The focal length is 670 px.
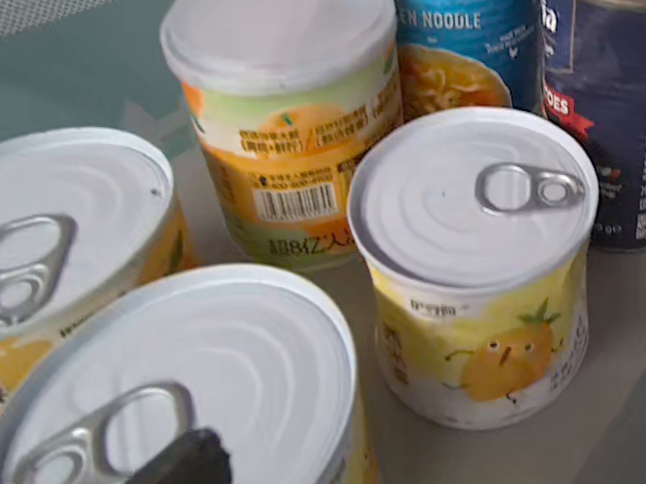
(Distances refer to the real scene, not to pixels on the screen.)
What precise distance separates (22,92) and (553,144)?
0.587 metres

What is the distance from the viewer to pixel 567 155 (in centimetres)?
20.6

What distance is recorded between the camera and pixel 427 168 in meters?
0.215

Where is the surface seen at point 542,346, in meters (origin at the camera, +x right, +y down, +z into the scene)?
(0.063, 0.029, 0.198)

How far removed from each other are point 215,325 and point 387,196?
0.182ft

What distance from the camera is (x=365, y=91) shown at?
0.233 m

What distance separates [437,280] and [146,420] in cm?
7.0

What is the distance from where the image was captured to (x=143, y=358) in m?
0.191

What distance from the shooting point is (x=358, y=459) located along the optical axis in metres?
0.176

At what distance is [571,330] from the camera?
0.204 m

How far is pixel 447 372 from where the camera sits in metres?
0.207

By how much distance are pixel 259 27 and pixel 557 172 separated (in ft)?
0.349

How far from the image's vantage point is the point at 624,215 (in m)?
0.235

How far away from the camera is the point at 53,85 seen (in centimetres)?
70.2

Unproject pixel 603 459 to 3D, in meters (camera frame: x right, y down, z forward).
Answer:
(0.092, 0.068, 0.223)

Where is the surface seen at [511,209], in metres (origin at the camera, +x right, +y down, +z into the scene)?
(0.054, -0.008, 0.195)

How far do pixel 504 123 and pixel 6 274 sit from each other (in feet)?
0.463
